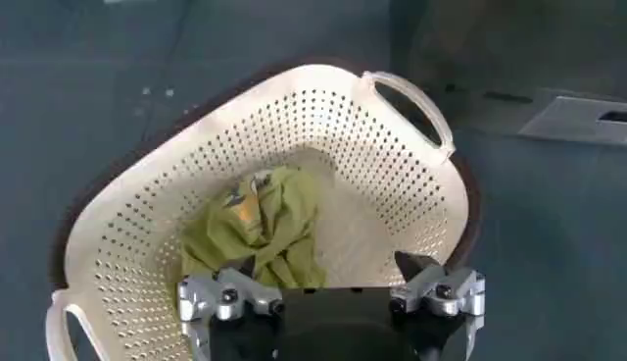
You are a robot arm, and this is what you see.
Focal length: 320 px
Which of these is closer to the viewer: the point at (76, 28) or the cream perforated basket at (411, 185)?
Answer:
the cream perforated basket at (411, 185)
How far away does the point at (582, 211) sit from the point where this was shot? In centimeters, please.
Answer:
57.3 centimeters
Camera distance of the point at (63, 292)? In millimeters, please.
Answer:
309 millimeters
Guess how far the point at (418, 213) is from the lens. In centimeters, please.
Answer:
39.8 centimeters
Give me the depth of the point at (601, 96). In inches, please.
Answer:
20.0 inches
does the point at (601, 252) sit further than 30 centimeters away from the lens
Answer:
yep
